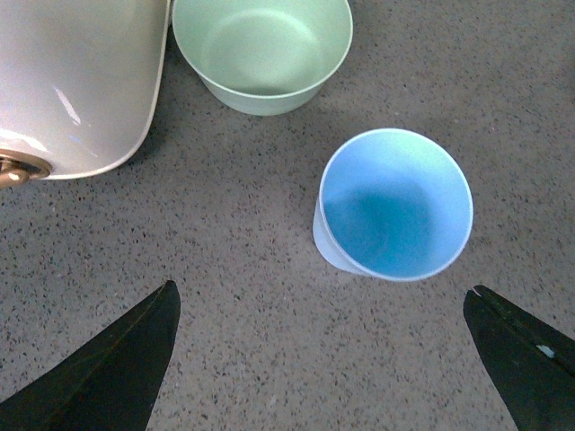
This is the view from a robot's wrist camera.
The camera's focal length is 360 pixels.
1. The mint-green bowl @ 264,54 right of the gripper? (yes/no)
no
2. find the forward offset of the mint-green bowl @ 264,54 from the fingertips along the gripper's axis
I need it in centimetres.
~22.6 centimetres
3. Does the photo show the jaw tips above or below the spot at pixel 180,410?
above
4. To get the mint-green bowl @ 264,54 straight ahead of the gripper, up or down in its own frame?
up
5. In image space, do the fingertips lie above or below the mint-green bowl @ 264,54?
below
